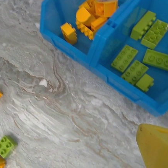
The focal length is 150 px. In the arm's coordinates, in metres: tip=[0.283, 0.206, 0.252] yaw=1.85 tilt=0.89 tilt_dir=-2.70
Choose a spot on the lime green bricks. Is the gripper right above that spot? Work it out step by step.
Lime green bricks: at (159, 60)
Going straight down, the gripper lands at: (89, 141)
Offset right in the picture ~ 0.163 m
Offset up in the picture ~ 0.156 m
Picture right, in the arm's axes = (cos(yaw), sin(yaw)) = (cos(1.85), sin(1.85)) = (-0.276, 0.961)
Picture up, in the arm's axes = (-sin(yaw), cos(yaw)) = (-0.961, -0.276)
Move = offset right * picture right + offset up * picture up = 0.163 * (-0.276, 0.961) + 0.156 * (-0.961, -0.276) = (-0.195, 0.114) m
Target = tip + move = (0.283, 0.206) + (-0.195, 0.114) = (0.088, 0.320) m
Length of the move = sqrt((-0.195)**2 + 0.114**2) = 0.226 m
Lined up (within 0.02 m)? 0.226 >= 0.02, so no
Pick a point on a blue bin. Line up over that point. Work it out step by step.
Blue bin: at (56, 40)
Going straight down, the gripper lands at: (89, 141)
Offset right in the picture ~ -0.052 m
Offset up in the picture ~ 0.208 m
Picture right, in the arm's axes = (cos(yaw), sin(yaw)) = (cos(1.85), sin(1.85)) = (-0.276, 0.961)
Picture up, in the arm's axes = (-sin(yaw), cos(yaw)) = (-0.961, -0.276)
Move = offset right * picture right + offset up * picture up = -0.052 * (-0.276, 0.961) + 0.208 * (-0.961, -0.276) = (-0.186, -0.107) m
Target = tip + move = (0.283, 0.206) + (-0.186, -0.107) = (0.097, 0.099) m
Length of the move = sqrt((-0.186)**2 + (-0.107)**2) = 0.215 m
Lined up before moving (within 0.02 m)? 0.215 >= 0.02, so no
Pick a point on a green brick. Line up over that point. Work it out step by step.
Green brick: at (6, 145)
Going straight down, the gripper lands at: (89, 141)
Offset right in the picture ~ -0.170 m
Offset up in the picture ~ -0.004 m
Picture right, in the arm's axes = (cos(yaw), sin(yaw)) = (cos(1.85), sin(1.85)) = (-0.276, 0.961)
Picture up, in the arm's axes = (-sin(yaw), cos(yaw)) = (-0.961, -0.276)
Move = offset right * picture right + offset up * picture up = -0.170 * (-0.276, 0.961) + (-0.004) * (-0.961, -0.276) = (0.051, -0.162) m
Target = tip + move = (0.283, 0.206) + (0.051, -0.162) = (0.334, 0.044) m
Length of the move = sqrt(0.051**2 + (-0.162)**2) = 0.170 m
Lined up before moving (within 0.02 m)? 0.170 >= 0.02, so no
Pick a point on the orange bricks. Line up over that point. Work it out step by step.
Orange bricks: at (93, 11)
Going straight down, the gripper lands at: (89, 141)
Offset right in the picture ~ 0.038 m
Offset up in the picture ~ 0.301 m
Picture right, in the arm's axes = (cos(yaw), sin(yaw)) = (cos(1.85), sin(1.85)) = (-0.276, 0.961)
Picture up, in the arm's axes = (-sin(yaw), cos(yaw)) = (-0.961, -0.276)
Move = offset right * picture right + offset up * picture up = 0.038 * (-0.276, 0.961) + 0.301 * (-0.961, -0.276) = (-0.300, -0.047) m
Target = tip + move = (0.283, 0.206) + (-0.300, -0.047) = (-0.017, 0.159) m
Length of the move = sqrt((-0.300)**2 + (-0.047)**2) = 0.304 m
Lined up before moving (within 0.02 m)? 0.304 >= 0.02, so no
